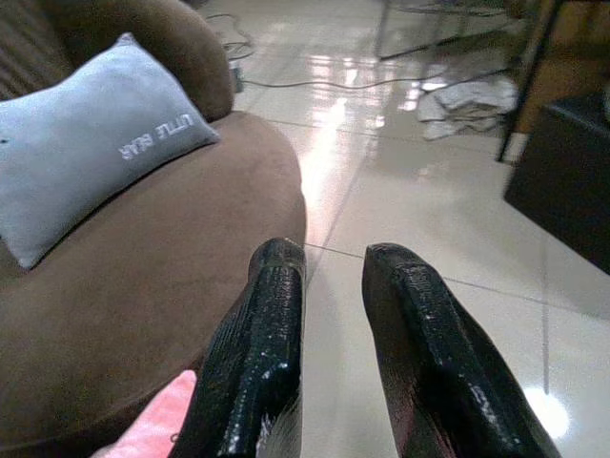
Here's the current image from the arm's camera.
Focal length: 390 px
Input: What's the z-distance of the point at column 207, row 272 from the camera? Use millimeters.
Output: 564 mm.
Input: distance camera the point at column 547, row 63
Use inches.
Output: Depth: 42.0 in.
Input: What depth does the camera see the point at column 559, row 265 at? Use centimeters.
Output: Roughly 91.5 cm.
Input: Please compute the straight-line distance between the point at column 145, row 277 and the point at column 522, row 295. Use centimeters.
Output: ~79.8 cm
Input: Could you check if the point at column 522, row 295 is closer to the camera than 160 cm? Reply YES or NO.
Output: YES
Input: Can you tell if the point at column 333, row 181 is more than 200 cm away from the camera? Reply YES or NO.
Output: NO
